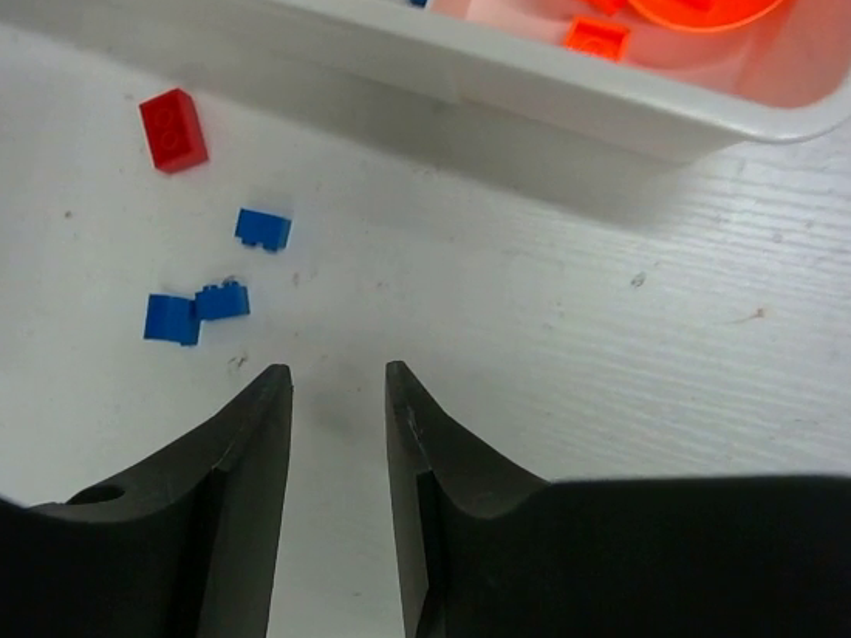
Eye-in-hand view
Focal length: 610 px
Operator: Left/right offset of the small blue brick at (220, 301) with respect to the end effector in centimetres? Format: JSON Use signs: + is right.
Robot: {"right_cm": -4.0}
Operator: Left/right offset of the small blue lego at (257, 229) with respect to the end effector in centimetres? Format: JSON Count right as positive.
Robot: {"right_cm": -2.7}
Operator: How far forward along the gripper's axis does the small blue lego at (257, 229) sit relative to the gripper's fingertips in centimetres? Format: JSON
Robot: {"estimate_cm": 6.4}
